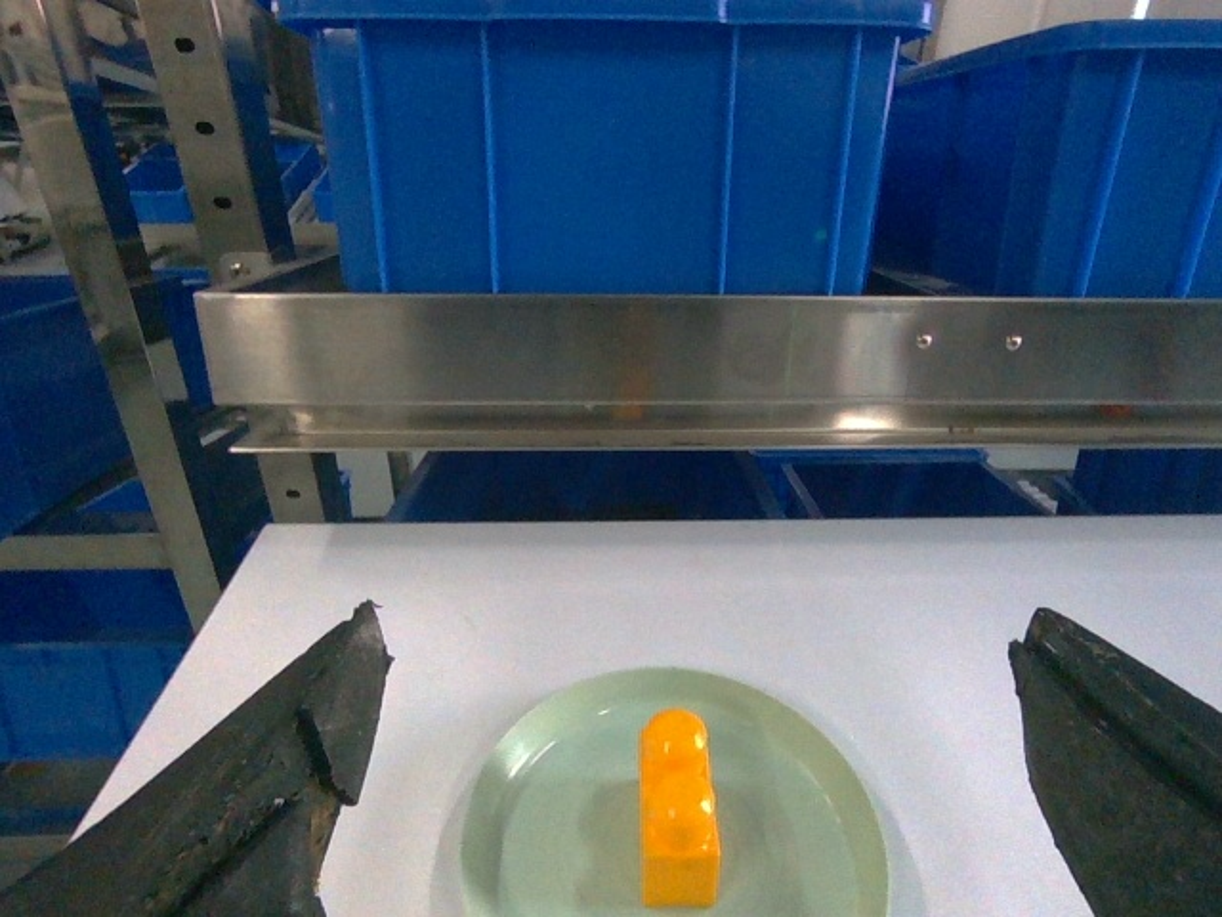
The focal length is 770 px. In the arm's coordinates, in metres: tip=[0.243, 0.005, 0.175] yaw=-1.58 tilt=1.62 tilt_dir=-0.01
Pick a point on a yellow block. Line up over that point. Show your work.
Yellow block: at (680, 812)
Spot straight below the gripper: below the image
Offset right in the image ≈ 0.013 m
Offset up in the image ≈ 0.124 m
Image right, in the arm's axes = (cos(yaw), sin(yaw)) = (cos(-1.58), sin(-1.58)) = (-0.009, -1.000)
Image up, in the arm's axes = (-sin(yaw), cos(yaw)) = (1.000, -0.009)
Move = offset right × image right + offset up × image up = 0.013 × (-0.009, -1.000) + 0.124 × (1.000, -0.009) = (0.124, -0.014) m
New position = tip + move = (0.243, 0.005) + (0.124, -0.014) = (0.367, -0.009) m
Length of the move = √(0.124² + (-0.014)²) = 0.125 m
Already lined up (within 0.02 m)? 0.125 ≥ 0.02, so no
